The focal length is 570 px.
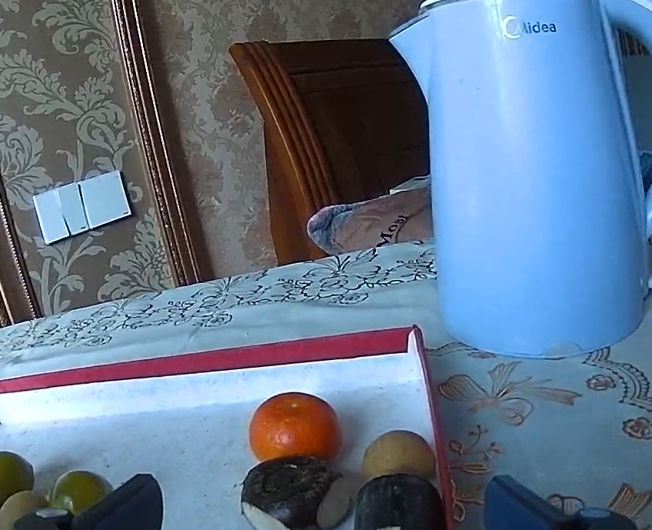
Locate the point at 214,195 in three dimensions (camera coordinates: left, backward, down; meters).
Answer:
(0.240, -1.223, -0.153)

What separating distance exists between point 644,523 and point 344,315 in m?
0.304

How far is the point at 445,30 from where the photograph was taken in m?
0.324

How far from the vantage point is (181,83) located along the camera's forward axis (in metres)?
1.151

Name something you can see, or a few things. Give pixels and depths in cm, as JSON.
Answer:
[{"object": "light blue electric kettle", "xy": [548, 164], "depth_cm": 31.5}, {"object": "red-rimmed tray", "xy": [202, 379], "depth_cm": 34.3}, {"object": "orange mandarin", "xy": [294, 427], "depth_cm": 25.1}]

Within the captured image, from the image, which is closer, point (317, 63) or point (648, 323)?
point (648, 323)

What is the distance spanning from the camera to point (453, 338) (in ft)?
1.262

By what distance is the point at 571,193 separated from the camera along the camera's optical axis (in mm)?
317

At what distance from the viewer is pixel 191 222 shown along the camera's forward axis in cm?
116.9

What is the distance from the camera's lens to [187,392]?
34.5 cm

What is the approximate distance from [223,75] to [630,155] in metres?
1.046

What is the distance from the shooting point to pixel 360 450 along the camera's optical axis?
0.270 meters

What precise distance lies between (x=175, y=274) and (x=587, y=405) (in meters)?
0.953

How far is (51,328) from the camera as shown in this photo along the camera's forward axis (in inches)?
23.50

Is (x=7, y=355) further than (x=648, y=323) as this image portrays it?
Yes

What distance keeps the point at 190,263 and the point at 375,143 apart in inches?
21.58

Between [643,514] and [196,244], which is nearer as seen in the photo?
[643,514]

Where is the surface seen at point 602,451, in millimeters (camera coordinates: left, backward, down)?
(-128, -232, 82)
